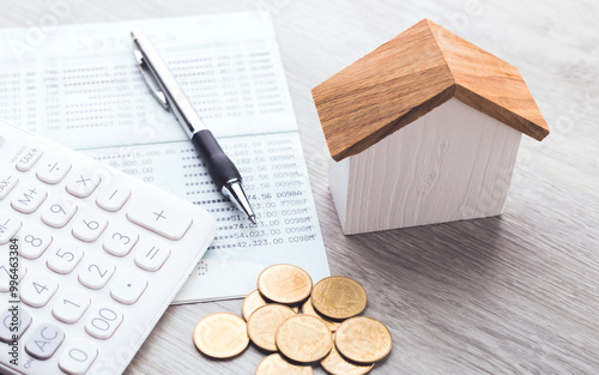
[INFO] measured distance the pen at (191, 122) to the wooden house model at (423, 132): 0.136 metres
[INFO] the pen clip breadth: 0.006 metres
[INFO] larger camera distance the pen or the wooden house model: The pen
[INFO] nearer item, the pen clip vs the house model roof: The house model roof
